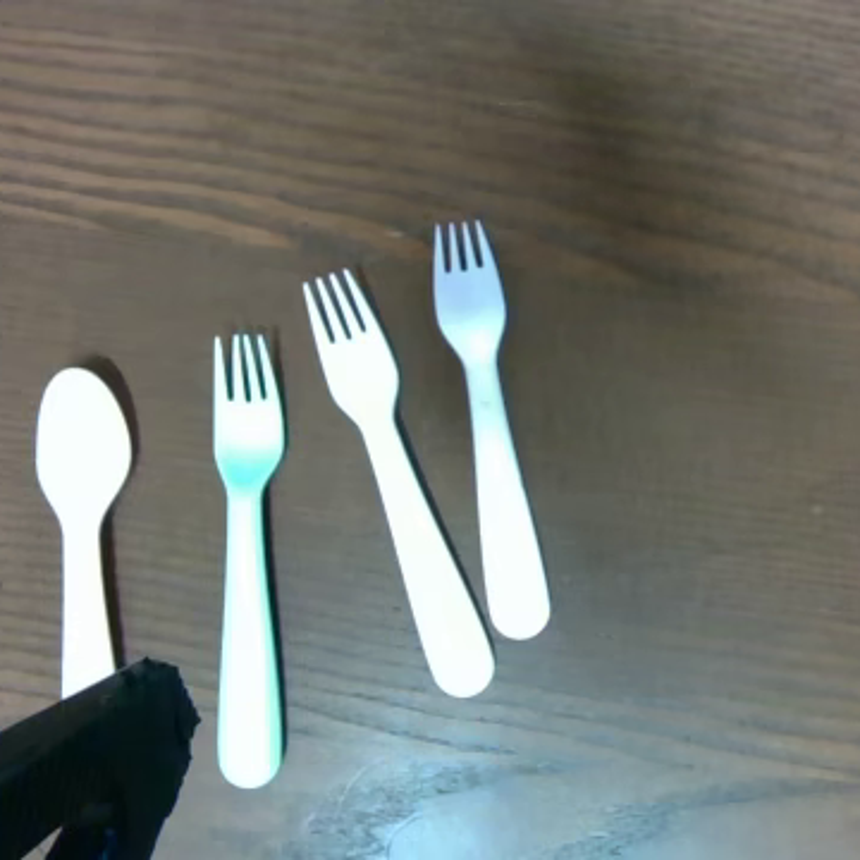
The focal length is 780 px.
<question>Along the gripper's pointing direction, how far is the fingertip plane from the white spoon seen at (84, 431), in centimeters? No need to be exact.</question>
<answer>18</answer>
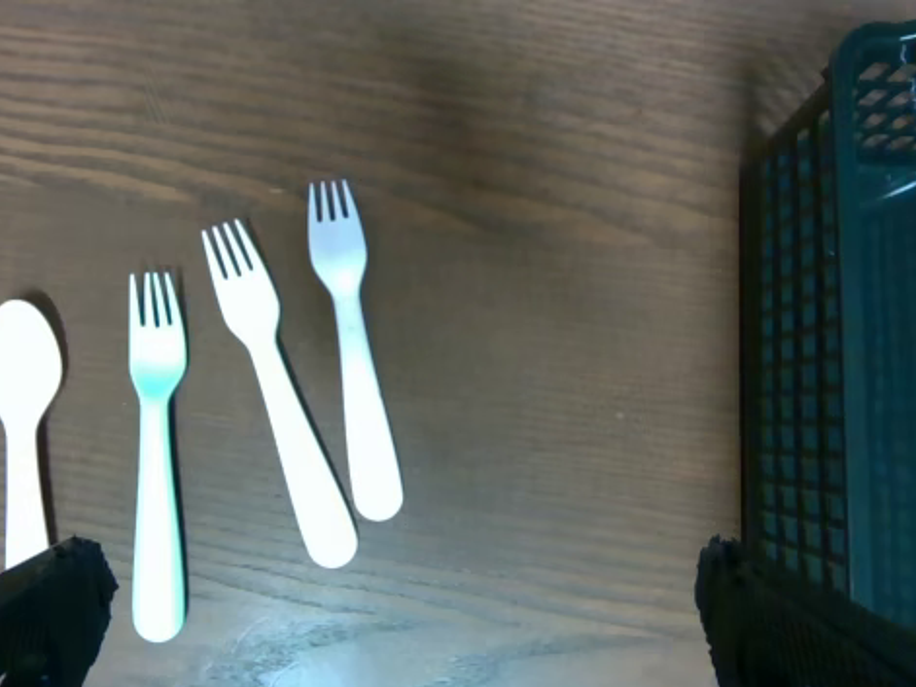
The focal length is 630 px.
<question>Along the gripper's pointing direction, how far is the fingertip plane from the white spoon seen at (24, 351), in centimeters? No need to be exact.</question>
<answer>18</answer>
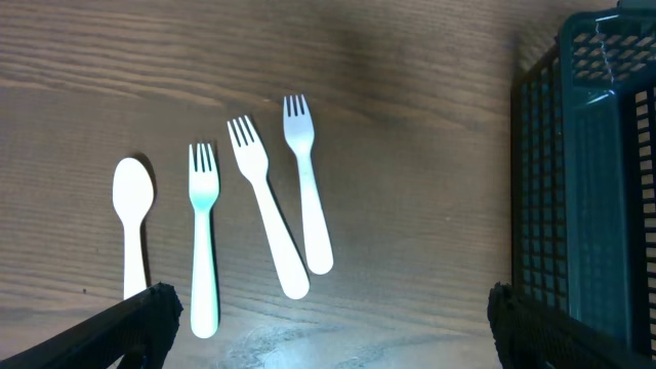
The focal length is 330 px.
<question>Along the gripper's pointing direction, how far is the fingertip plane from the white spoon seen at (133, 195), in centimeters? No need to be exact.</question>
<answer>18</answer>
